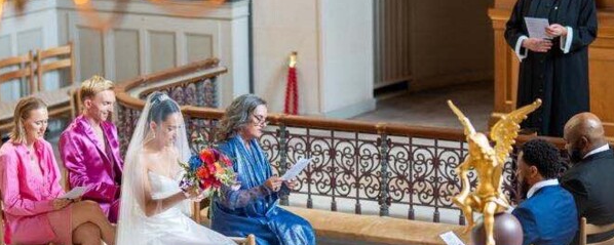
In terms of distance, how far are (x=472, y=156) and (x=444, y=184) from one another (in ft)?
11.5

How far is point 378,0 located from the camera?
15.1 metres

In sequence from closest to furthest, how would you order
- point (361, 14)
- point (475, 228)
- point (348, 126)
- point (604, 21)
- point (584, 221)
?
point (475, 228) → point (584, 221) → point (348, 126) → point (604, 21) → point (361, 14)

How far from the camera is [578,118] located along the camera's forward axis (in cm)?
723

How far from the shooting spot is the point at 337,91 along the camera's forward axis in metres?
14.1

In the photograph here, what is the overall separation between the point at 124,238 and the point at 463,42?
9.44 m

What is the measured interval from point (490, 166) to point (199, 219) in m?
3.44

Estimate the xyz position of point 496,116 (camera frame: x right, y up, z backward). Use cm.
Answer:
(166, 5, -1257)

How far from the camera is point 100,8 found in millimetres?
14368

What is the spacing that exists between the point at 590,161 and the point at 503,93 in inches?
220

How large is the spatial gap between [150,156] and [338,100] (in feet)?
21.8

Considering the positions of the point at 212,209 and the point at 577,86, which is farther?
the point at 577,86

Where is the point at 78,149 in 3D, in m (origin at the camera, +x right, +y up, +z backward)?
(-1.29, -0.15, -8.07)

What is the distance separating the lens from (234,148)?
305 inches

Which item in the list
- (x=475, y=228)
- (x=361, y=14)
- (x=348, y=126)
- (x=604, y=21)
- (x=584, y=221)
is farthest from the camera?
(x=361, y=14)

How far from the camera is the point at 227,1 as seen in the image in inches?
538

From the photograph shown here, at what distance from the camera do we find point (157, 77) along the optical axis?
10782 mm

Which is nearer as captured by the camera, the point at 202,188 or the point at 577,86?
the point at 202,188

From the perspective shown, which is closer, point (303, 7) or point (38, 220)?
point (38, 220)

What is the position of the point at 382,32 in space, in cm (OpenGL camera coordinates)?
(81, 96, -1532)

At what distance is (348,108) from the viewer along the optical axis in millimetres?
14214

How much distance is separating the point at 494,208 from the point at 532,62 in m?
4.61

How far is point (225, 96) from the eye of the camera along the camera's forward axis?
45.8 ft
